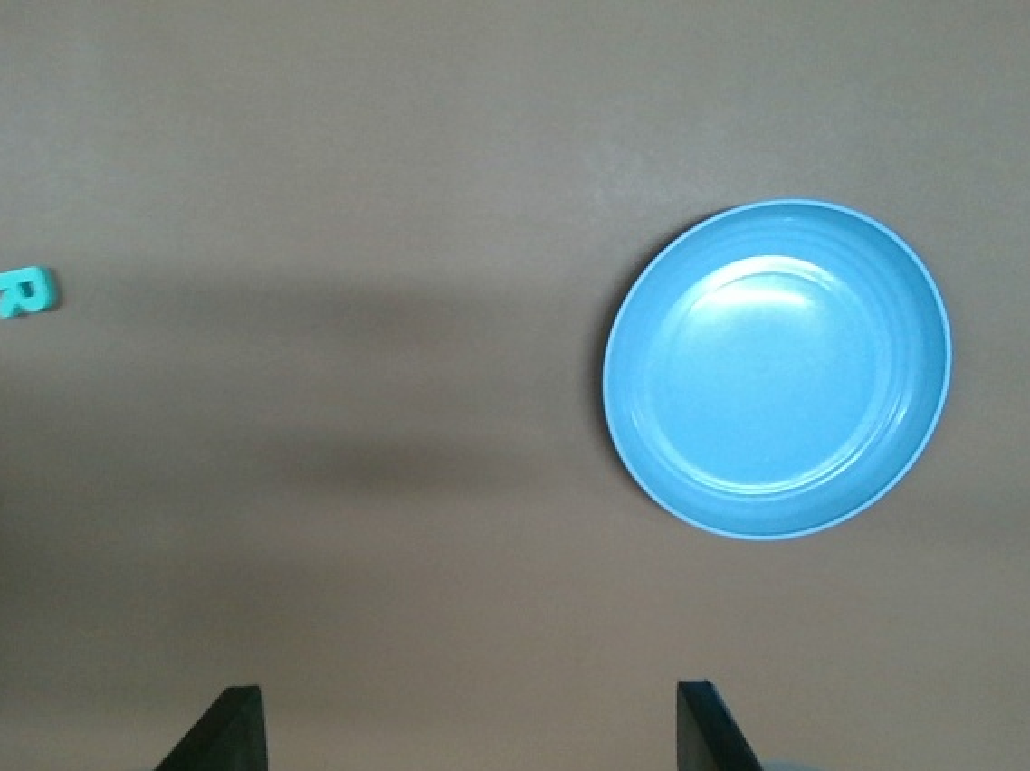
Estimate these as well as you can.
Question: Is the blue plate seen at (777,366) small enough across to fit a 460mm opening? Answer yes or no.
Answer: Yes

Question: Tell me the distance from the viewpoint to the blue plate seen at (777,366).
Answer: The blue plate seen at (777,366) sits about 16.3in away.

